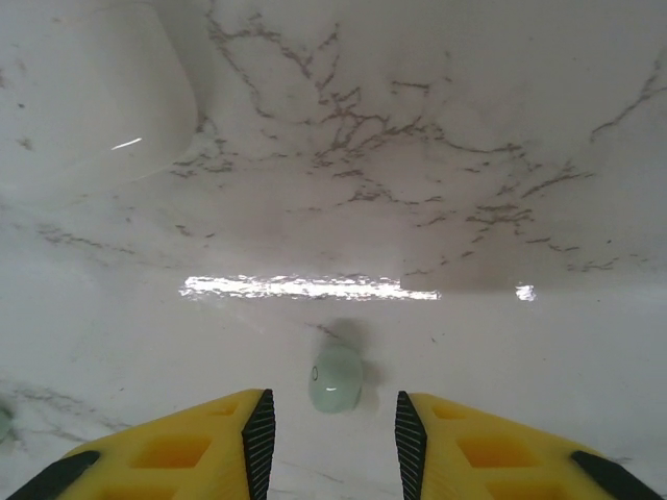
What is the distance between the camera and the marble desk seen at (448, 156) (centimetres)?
9.4 cm.
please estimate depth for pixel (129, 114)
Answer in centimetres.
8.4 cm.
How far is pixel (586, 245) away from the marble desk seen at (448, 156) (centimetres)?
4.0 cm.
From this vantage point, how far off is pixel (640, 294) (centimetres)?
10.1 cm.
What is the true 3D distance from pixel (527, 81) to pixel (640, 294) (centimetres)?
6.1 cm.
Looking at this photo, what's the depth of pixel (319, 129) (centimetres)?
9.6 cm.
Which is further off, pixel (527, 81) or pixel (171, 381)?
Pixel (171, 381).
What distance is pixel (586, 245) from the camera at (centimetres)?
9.8 cm.
